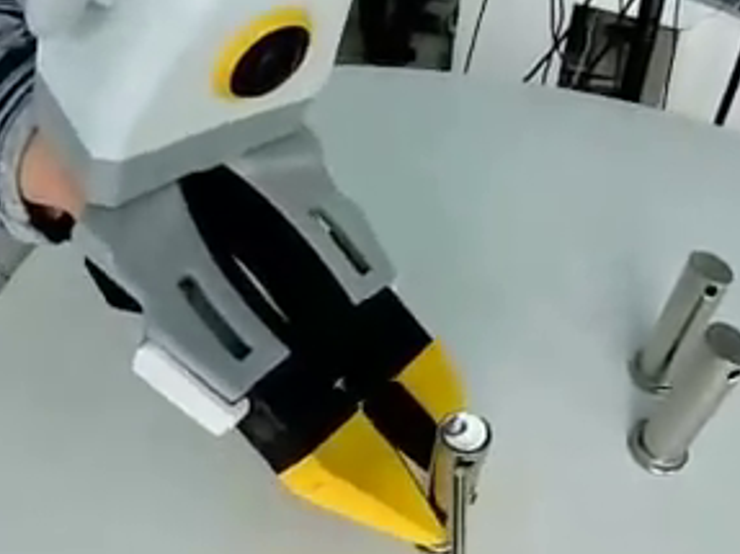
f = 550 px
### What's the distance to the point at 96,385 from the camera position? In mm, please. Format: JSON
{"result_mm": 216}

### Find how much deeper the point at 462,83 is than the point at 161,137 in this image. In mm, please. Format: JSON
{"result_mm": 376}

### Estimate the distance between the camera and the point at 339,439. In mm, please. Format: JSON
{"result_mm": 134}

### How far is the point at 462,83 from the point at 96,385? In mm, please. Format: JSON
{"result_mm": 414}

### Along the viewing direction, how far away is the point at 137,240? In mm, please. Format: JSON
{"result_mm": 131}

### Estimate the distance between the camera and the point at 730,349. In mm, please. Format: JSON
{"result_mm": 149}

